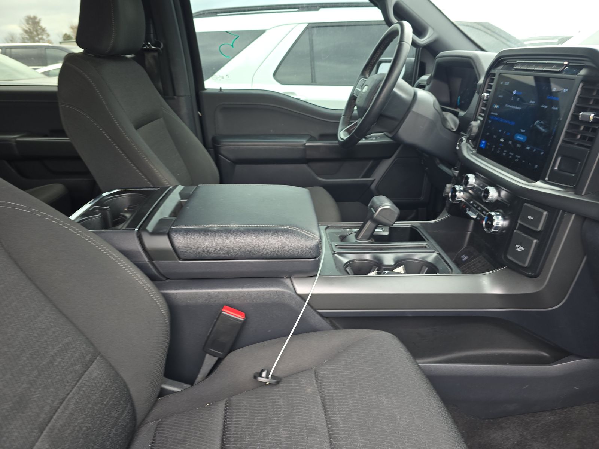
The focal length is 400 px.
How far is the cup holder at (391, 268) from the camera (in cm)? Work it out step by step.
Edge pixels: (343, 268), (450, 269)
True size ≈ 23.3 cm
Size in pixels = √((450 - 343)² + (269 - 268)²) = 107 px
Distance = focal length · true size / size in pixels = 400 · 23.3 / 107 = 87.1 cm
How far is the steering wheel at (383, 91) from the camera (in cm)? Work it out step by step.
Edge pixels: (406, 22), (344, 146)
True size ≈ 41.7 cm
Size in pixels = √((406 - 344)² + (146 - 22)²) = 139 px
Distance = focal length · true size / size in pixels = 400 · 41.7 / 139 = 120.0 cm
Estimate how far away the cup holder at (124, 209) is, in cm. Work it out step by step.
Edge pixels: (71, 218), (165, 189)
True size ≈ 21.6 cm
Size in pixels = √((165 - 71)² + (218 - 189)²) = 98 px
Distance = focal length · true size / size in pixels = 400 · 21.6 / 98 = 88.2 cm
